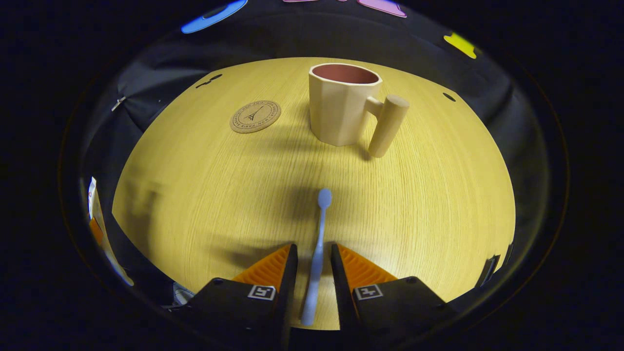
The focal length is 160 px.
Measured from the camera, is the toothbrush @ column 318, row 243 farther than the coaster @ column 255, row 116?
Answer: no
The cup @ column 342, row 105 — depth, in mm?
Answer: approximately 136 mm
Identify whichever of the point at column 288, row 77 and the table @ column 195, row 185 lies farther from the camera.
Answer: the point at column 288, row 77
what depth is the point at column 228, row 236 at
Give it in mm.
Answer: approximately 148 mm
How far away does the point at column 435, row 209 sit from the point where this was shot, in mm?
Answer: approximately 151 mm
